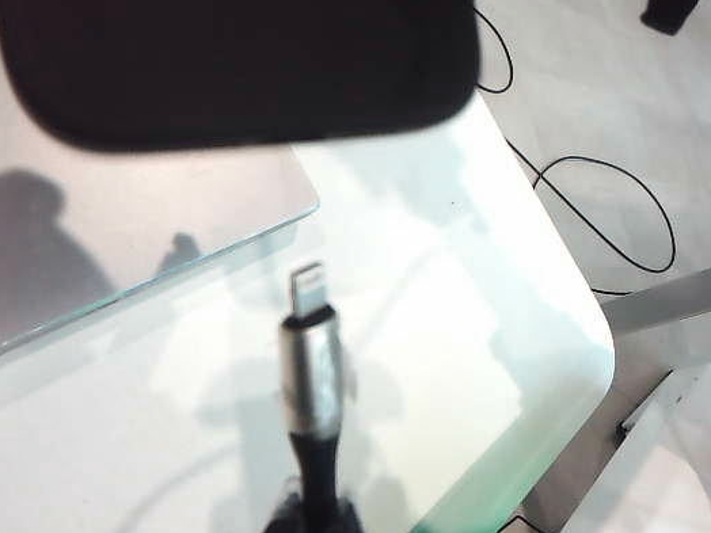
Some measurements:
| farther from lens, the spot at (569, 151) or the spot at (346, 186) | the spot at (569, 151) |
| viewer distance to the spot at (132, 425) | 23.8 cm |
| front-most of the spot at (130, 82), the spot at (387, 351) | the spot at (130, 82) |
| the spot at (334, 300) depth value | 31.1 cm |
| depth of the spot at (223, 408) | 26.0 cm |
